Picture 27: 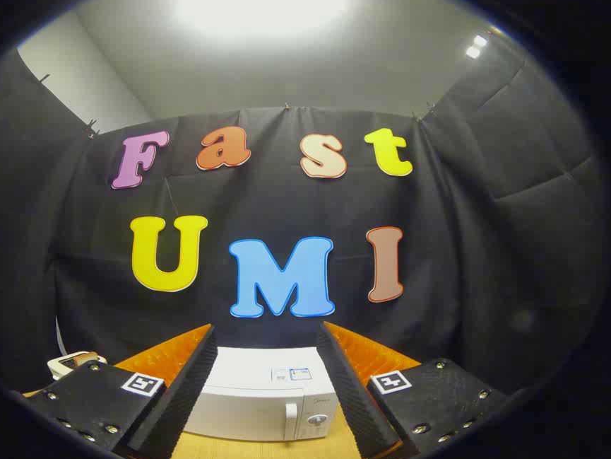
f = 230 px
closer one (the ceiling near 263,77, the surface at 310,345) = surface at 310,345
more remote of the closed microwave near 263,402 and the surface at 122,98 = surface at 122,98
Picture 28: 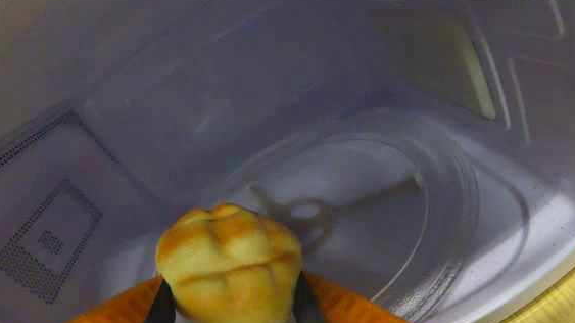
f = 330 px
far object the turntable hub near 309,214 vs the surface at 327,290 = turntable hub near 309,214
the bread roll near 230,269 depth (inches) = 4.8
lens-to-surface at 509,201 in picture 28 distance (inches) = 5.4
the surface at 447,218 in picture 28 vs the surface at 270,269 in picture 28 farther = surface at 447,218 in picture 28
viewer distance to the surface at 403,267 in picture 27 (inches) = 29.9
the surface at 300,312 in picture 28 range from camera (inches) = 4.7
